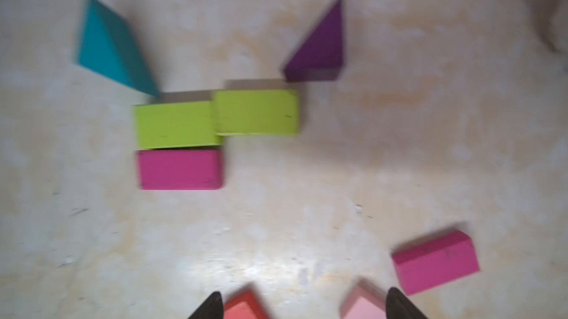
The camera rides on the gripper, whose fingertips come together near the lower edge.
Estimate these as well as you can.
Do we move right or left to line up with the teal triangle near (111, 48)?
Left.
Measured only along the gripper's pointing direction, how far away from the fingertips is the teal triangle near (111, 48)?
9.7 centimetres.
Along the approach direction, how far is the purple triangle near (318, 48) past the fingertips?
9.6 centimetres.
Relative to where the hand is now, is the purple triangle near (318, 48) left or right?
Right.
